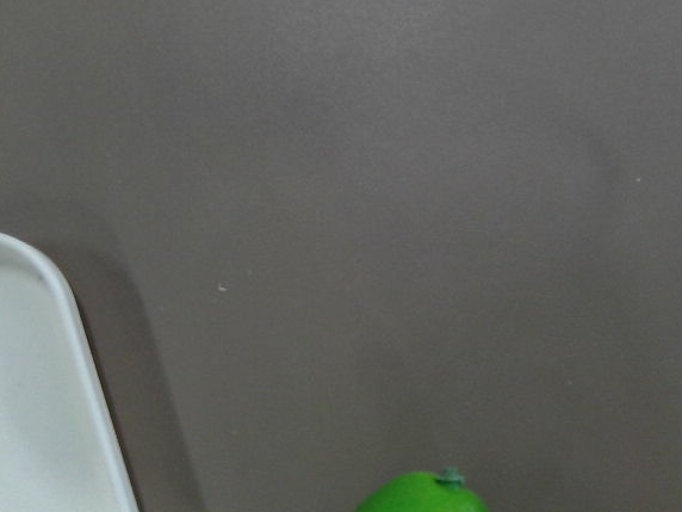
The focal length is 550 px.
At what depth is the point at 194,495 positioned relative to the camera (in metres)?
0.184

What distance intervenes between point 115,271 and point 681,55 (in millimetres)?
203

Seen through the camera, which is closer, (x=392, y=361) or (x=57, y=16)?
(x=392, y=361)

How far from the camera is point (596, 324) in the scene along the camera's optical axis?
17.4 centimetres

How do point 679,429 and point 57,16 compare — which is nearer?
point 679,429

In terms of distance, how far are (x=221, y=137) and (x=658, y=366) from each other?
0.162 metres

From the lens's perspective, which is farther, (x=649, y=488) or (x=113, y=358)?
(x=113, y=358)

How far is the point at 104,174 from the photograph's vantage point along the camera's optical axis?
0.645ft

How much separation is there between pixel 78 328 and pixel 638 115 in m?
0.195

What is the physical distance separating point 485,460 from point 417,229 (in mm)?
77

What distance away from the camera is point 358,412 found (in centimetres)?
18.0

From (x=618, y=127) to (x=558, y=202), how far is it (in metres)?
0.031

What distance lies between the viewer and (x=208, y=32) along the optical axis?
0.196 meters

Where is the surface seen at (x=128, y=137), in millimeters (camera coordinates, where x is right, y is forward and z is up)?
(-75, 197, 42)

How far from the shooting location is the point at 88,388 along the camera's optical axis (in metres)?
0.178

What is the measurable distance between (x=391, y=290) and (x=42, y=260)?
0.115 meters

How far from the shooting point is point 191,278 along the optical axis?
19.0 cm

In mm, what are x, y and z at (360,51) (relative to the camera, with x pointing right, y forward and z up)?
(7, 189, 70)

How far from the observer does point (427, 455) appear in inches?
6.95

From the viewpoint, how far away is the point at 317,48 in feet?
0.627

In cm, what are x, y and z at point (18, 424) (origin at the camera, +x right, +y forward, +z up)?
(-11.0, 19.1, -5.8)
